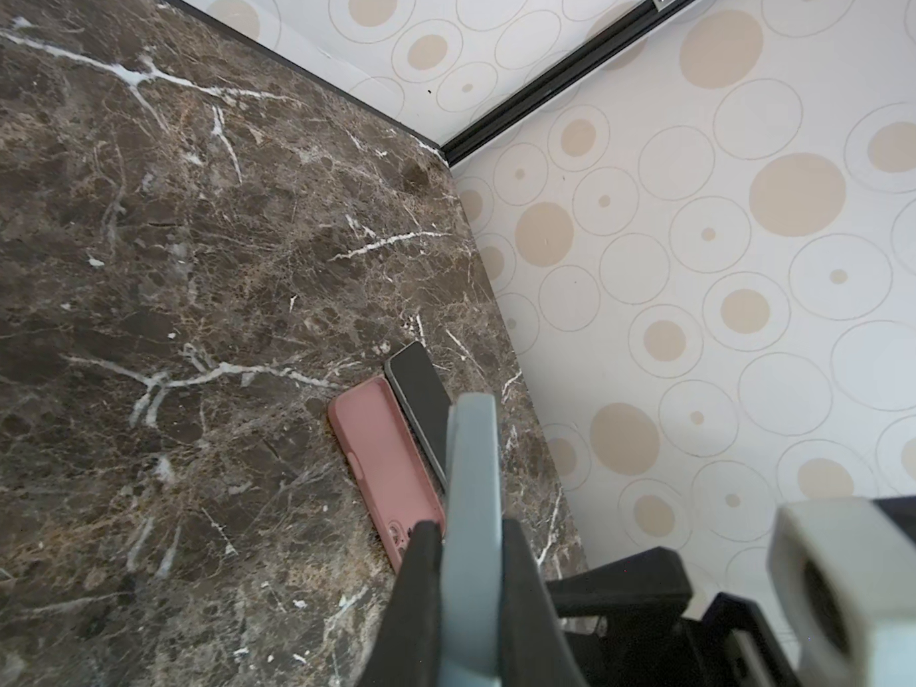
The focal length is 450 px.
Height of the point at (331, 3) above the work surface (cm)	6
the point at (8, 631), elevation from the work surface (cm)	0
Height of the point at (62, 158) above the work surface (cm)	0
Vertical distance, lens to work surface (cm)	29
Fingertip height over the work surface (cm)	22
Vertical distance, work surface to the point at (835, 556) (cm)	29
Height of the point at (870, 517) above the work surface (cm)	30
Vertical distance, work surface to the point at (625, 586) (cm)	22
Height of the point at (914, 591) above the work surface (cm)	30
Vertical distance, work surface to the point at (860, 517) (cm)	30
